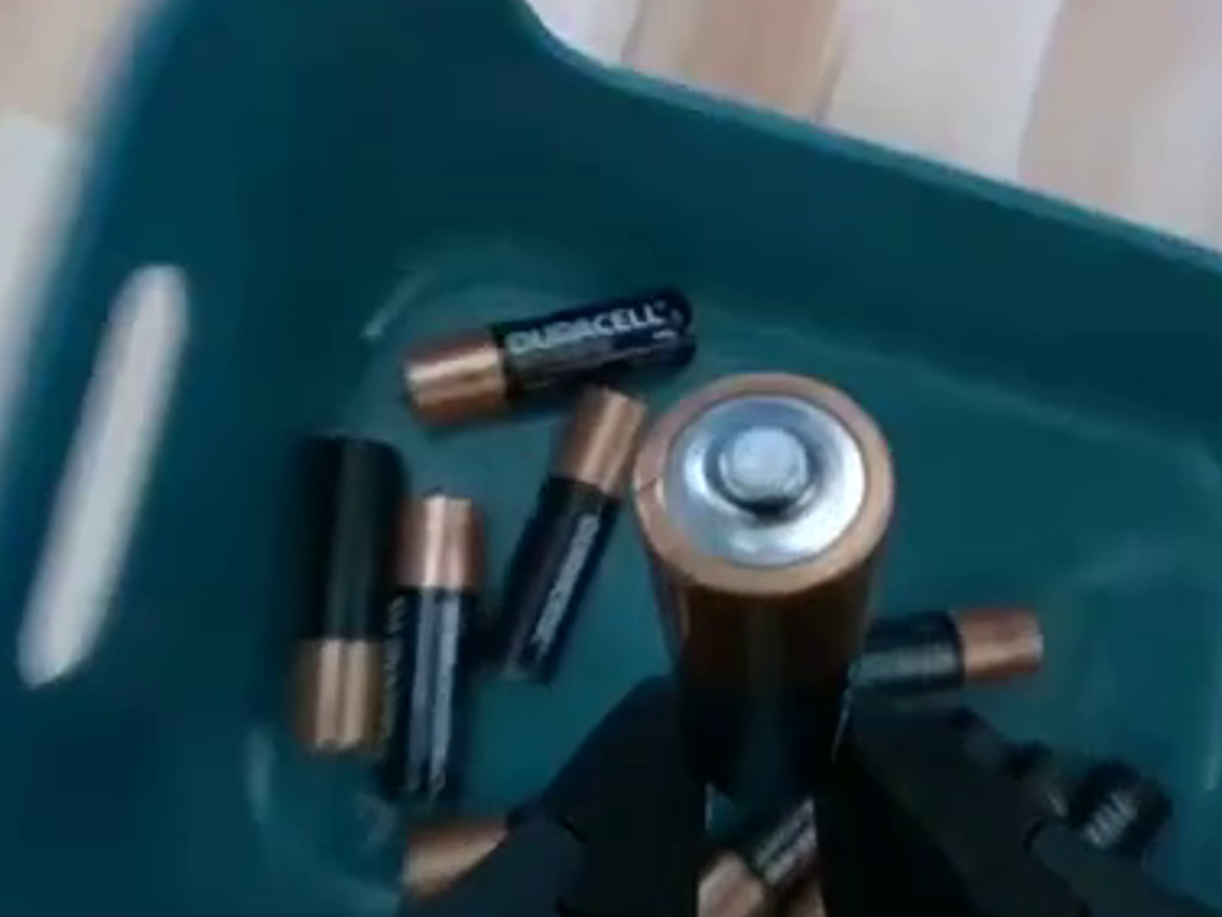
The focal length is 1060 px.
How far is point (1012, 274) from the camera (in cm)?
16.7
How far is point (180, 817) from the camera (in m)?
0.139
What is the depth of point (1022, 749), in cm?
18.7
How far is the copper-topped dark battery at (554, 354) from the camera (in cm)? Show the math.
Actual size ≈ 4.9 cm
Edges: (407, 391), (691, 320)
Size in pixels = √((691 - 407)² + (391 - 320)²) = 293 px
Depth = focal length × actual size / size in pixels = 1060 × 4.9 / 293 = 17.7 cm
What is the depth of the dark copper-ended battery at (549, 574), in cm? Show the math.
Actual size ≈ 4.9 cm
Edges: (512, 674), (617, 394)
Size in pixels = √((617 - 512)² + (674 - 394)²) = 299 px
Depth = focal length × actual size / size in pixels = 1060 × 4.9 / 299 = 17.4 cm
